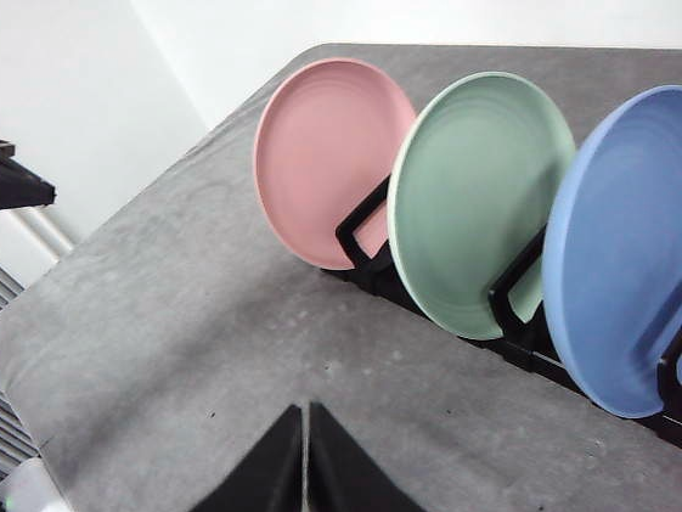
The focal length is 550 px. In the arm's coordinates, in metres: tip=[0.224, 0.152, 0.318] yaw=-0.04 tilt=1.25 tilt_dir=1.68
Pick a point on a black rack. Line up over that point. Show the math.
Black rack: at (527, 347)
Going straight down, the gripper lands: below the picture
Offset right in the picture ≈ 0.072 m
Offset up in the picture ≈ 0.217 m
Picture right, in the arm's axes = (cos(yaw), sin(yaw)) = (cos(-0.04), sin(-0.04)) = (0.999, -0.040)
Picture up, in the arm's axes = (-sin(yaw), cos(yaw)) = (0.040, 0.999)
Move = offset right * picture right + offset up * picture up = 0.072 * (0.999, -0.040) + 0.217 * (0.040, 0.999) = (0.081, 0.214) m
New position = tip + move = (0.224, 0.152) + (0.081, 0.214) = (0.305, 0.366) m
Length of the move = sqrt(0.081^2 + 0.214^2) = 0.229 m
Lined up before the move (within 0.02 m)? 0.229 >= 0.02, so no
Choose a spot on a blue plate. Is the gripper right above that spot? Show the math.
Blue plate: at (613, 242)
Going straight down, the gripper lands: below the picture
Offset right in the picture ≈ 0.137 m
Offset up in the picture ≈ 0.211 m
Picture right, in the arm's axes = (cos(yaw), sin(yaw)) = (cos(-0.04), sin(-0.04)) = (0.999, -0.040)
Picture up, in the arm's axes = (-sin(yaw), cos(yaw)) = (0.040, 0.999)
Move = offset right * picture right + offset up * picture up = 0.137 * (0.999, -0.040) + 0.211 * (0.040, 0.999) = (0.145, 0.205) m
New position = tip + move = (0.224, 0.152) + (0.145, 0.205) = (0.369, 0.357) m
Length of the move = sqrt(0.145^2 + 0.205^2) = 0.251 m
Lined up (within 0.02 m)? 0.251 >= 0.02, so no
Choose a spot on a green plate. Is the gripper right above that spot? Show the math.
Green plate: at (485, 152)
Going straight down, the gripper lands: below the picture
Offset right in the picture ≈ 0.089 m
Offset up in the picture ≈ 0.323 m
Picture right, in the arm's axes = (cos(yaw), sin(yaw)) = (cos(-0.04), sin(-0.04)) = (0.999, -0.040)
Picture up, in the arm's axes = (-sin(yaw), cos(yaw)) = (0.040, 0.999)
Move = offset right * picture right + offset up * picture up = 0.089 * (0.999, -0.040) + 0.323 * (0.040, 0.999) = (0.102, 0.319) m
New position = tip + move = (0.224, 0.152) + (0.102, 0.319) = (0.326, 0.471) m
Length of the move = sqrt(0.102^2 + 0.319^2) = 0.335 m
Lined up (within 0.02 m)? 0.335 >= 0.02, so no
